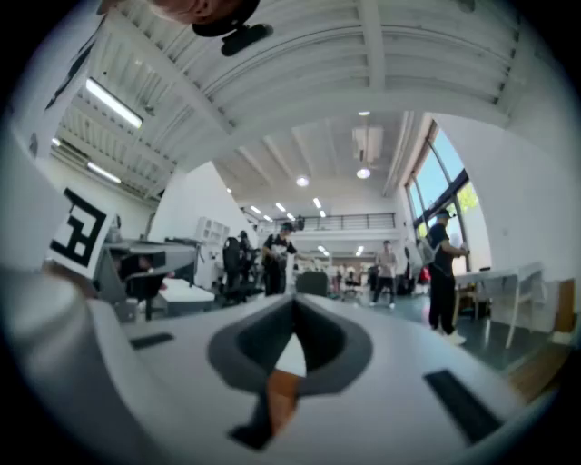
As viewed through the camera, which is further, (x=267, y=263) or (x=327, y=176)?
(x=327, y=176)

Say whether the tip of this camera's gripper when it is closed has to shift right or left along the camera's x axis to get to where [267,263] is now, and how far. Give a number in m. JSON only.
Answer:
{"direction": "left", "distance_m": 0.450}

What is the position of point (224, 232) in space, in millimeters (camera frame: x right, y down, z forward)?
(-2232, 185, 4066)

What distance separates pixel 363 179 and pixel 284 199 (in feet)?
14.188

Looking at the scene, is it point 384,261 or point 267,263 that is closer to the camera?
point 267,263

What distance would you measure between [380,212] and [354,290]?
11.808ft

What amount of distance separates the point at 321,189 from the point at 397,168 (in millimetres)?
3660

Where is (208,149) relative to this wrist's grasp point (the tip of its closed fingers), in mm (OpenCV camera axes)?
(-1363, -1289, 1674)

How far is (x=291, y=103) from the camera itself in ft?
4.017

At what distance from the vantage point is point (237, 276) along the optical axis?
5.547 ft

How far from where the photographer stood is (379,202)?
574.9 centimetres

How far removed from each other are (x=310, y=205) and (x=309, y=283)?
593.3 cm

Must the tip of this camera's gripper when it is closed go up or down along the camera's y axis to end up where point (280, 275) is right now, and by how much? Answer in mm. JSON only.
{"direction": "down", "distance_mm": 760}

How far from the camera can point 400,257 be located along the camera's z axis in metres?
4.655

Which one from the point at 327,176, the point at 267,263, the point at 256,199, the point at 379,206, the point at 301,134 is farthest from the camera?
the point at 256,199

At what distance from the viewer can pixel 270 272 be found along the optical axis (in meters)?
2.204

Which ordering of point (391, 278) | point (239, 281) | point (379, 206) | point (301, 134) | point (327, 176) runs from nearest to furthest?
1. point (239, 281)
2. point (391, 278)
3. point (301, 134)
4. point (379, 206)
5. point (327, 176)

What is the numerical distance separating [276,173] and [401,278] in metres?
7.727

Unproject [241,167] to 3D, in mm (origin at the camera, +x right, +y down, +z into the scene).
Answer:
(-2897, -3279, 6874)

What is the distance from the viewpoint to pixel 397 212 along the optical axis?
203.99 inches

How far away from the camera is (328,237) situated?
625.6 cm

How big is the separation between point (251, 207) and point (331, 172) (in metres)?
5.135

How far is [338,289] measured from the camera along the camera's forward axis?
541.5 centimetres

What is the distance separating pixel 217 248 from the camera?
3.756m

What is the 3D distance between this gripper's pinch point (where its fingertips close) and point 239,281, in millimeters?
1855

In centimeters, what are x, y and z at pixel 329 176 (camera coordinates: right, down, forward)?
(189.7, -271.4, 695.1)

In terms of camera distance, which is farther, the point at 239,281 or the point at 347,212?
the point at 347,212
